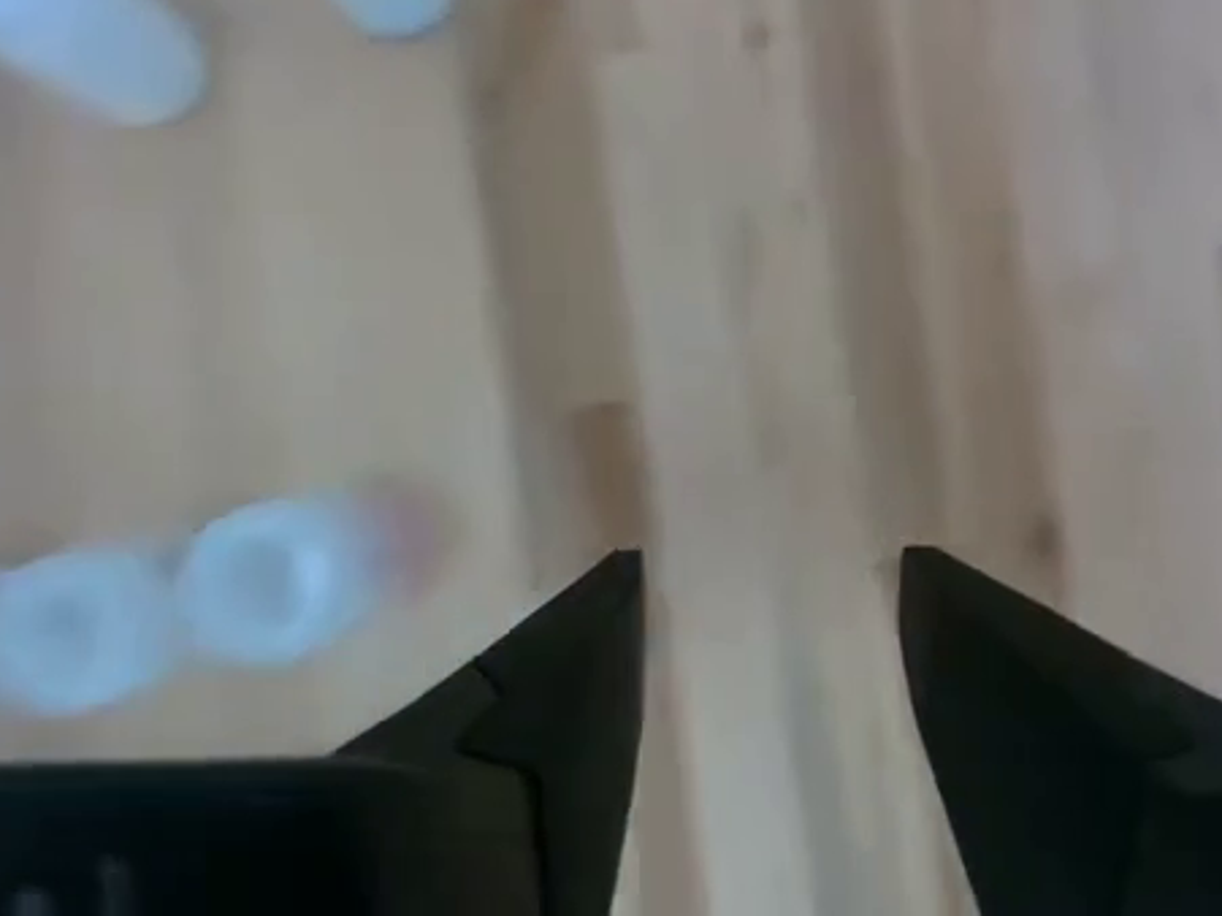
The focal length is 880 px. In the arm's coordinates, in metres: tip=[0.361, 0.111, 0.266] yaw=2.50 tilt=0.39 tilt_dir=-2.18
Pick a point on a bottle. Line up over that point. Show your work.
Bottle: at (41, 4)
Where the gripper would land: (727, 510)
Gap right in the image ~ -0.148 m
Gap up in the image ~ 0.114 m
Image right, in the arm's axes = (cos(yaw), sin(yaw)) = (cos(2.50), sin(2.50)) = (-0.801, 0.598)
Image up, in the arm's axes = (-sin(yaw), cos(yaw)) = (-0.598, -0.801)
Move = gap right * image right + gap up * image up = -0.148 * (-0.801, 0.598) + 0.114 * (-0.598, -0.801) = (0.050, -0.180) m
Goal = tip + move = (0.361, 0.111) + (0.050, -0.180) = (0.411, -0.069) m
Length of the move = sqrt(0.050**2 + (-0.180)**2) = 0.187 m
Lined up to begin with (within 0.02 m)? 0.187 >= 0.02, so no
